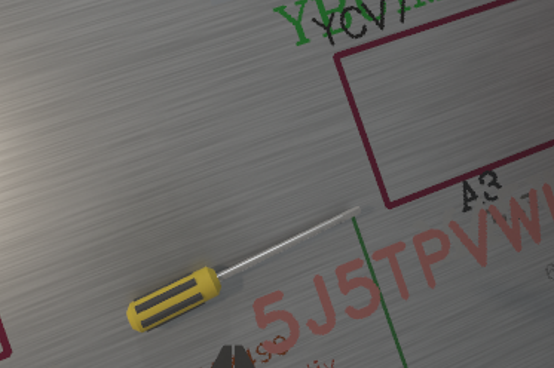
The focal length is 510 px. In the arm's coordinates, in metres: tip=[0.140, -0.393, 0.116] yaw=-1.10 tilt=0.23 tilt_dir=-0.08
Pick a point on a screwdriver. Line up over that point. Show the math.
Screwdriver: at (207, 284)
Going straight down, the gripper lands at: (205, 279)
Gap right in the image ~ 0.000 m
Gap up in the image ~ -0.002 m
Image right, in the arm's axes = (cos(yaw), sin(yaw)) = (cos(-1.10), sin(-1.10)) = (0.454, -0.891)
Image up, in the arm's axes = (-sin(yaw), cos(yaw)) = (0.891, 0.454)
Move = gap right * image right + gap up * image up = 0.000 * (0.454, -0.891) + (-0.002) * (0.891, 0.454) = (-0.002, -0.001) m
Goal = tip + move = (0.140, -0.393) + (-0.002, -0.001) = (0.138, -0.394) m
Length of the move = sqrt((-0.002)**2 + (-0.001)**2) = 0.002 m
Lined up before the move (within 0.02 m)? 0.002 < 0.02, so yes
